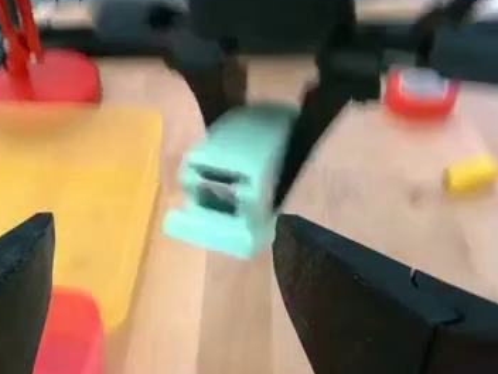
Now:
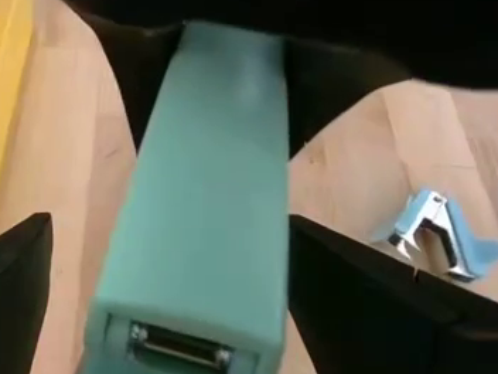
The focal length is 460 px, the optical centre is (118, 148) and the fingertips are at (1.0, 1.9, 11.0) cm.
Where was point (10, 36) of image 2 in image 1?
[144, 185]
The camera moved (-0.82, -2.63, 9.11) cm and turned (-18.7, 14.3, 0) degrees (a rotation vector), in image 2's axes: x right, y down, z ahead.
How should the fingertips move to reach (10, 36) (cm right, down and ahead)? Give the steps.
In image 1: (144, 185)
Lens distortion: small, but the point shifts too little to triangulate reliably
Estimated depth: about 24.4 cm
Right of the camera = (x - centre x) * depth / focal length = (10 - 118) * 24.4 / 460 = -5.7 cm
Down from the camera = (y - centre y) * depth / focal length = (36 - 148) * 24.4 / 460 = -5.9 cm
Offset = (right, down, depth) - fingertips = (-5.7, -5.9, 24.4) - (1.0, 1.9, 11.0) = (-6.7, -7.8, 13.4) cm
If I closed now, would that point be between the fingertips? no
